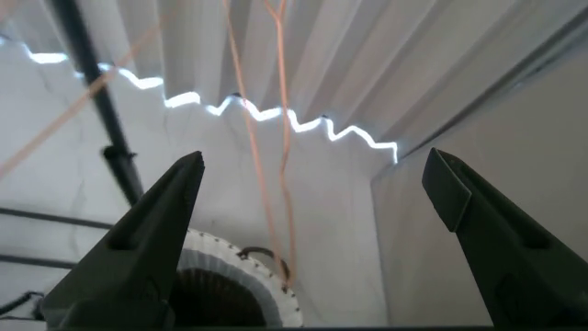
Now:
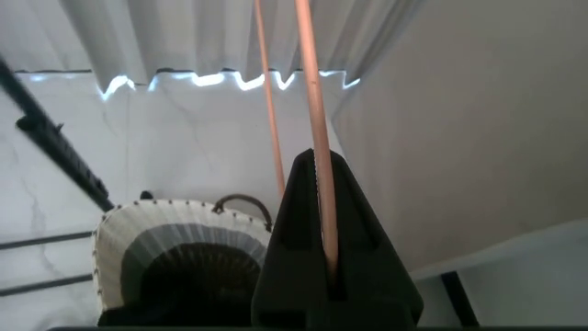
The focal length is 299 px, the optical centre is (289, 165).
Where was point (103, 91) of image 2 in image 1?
[167, 98]
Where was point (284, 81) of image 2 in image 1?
[335, 132]
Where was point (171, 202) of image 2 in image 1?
[202, 235]
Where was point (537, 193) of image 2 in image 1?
out of view
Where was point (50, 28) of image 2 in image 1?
[147, 38]
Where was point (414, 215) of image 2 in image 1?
[431, 310]
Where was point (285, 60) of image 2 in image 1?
[342, 112]
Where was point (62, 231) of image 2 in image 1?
[96, 218]
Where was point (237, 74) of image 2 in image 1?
[293, 114]
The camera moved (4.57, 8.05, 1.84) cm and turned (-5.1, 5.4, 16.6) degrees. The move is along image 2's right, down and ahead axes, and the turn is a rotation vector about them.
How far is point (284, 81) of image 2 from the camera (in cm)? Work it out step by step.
In image 1: (335, 132)
Lens distortion: small
Corrected for the turn = (335, 132) rotated by (5.1, -5.4, -16.6) degrees = (292, 98)
Parallax in y = 98 - 81 = 17 px
Pixels from centre = 98 - 165 = -67 px
Depth = (focal length * move down - pixels from centre * move ahead) / parallax = (299 * 8.05 - (-67) * 1.84) / 17 = (2406.95 - (-123.28)) / 17 = 2530.23 / 17 = 148.8 cm
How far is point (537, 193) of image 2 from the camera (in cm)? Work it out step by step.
In image 1: out of view, so can't triangulate
Depth by eye: about 74.4 cm
